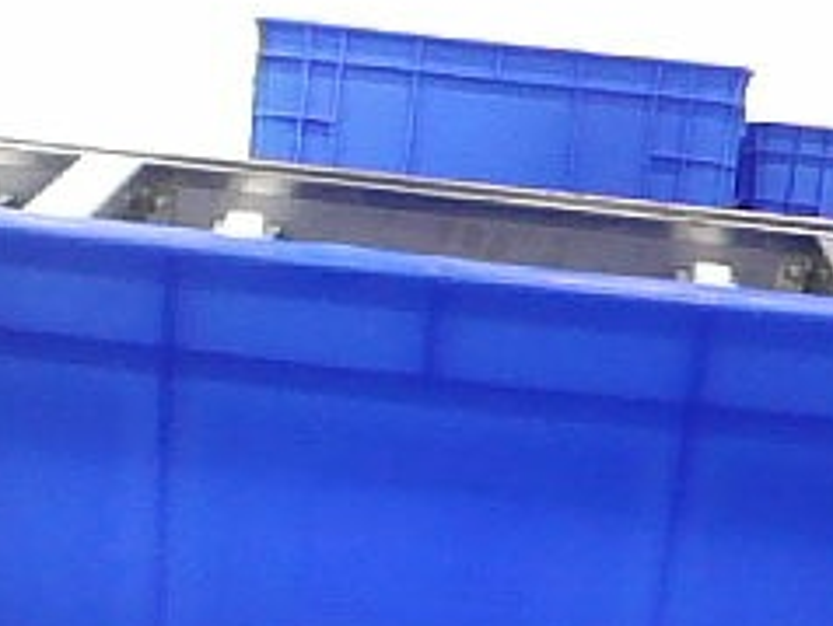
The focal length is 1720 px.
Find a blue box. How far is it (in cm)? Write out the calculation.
Location: (358, 99)
Edge pixels: (257, 88), (741, 138)
Size in pixels = √((741 − 257)² + (138 − 88)²) = 487 px
True size ≈ 42.4 cm
Distance = focal length × true size ÷ size in pixels = 1720 × 42.4 ÷ 487 = 149.7 cm
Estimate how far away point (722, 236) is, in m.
1.131
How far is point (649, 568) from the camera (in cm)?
46.9
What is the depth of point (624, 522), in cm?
46.5
